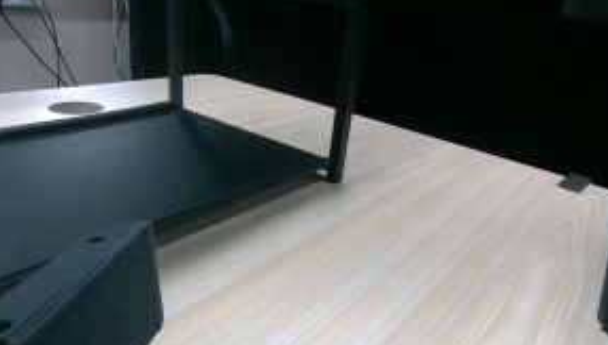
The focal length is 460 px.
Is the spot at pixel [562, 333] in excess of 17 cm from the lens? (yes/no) Yes.
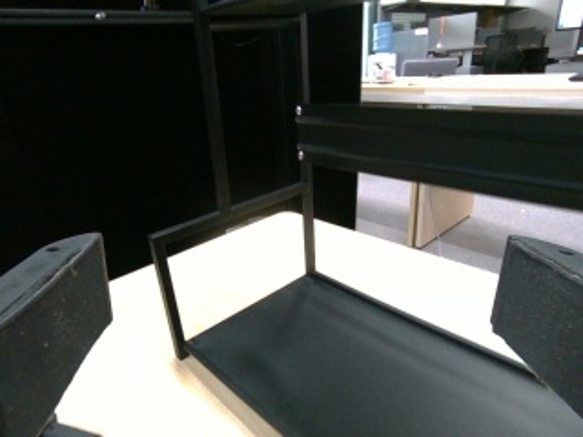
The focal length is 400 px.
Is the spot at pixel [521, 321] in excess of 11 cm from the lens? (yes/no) No.
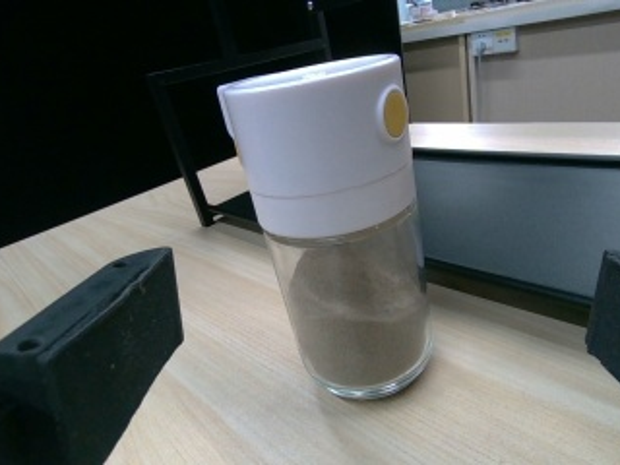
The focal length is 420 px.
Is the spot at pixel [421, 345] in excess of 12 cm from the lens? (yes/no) Yes.
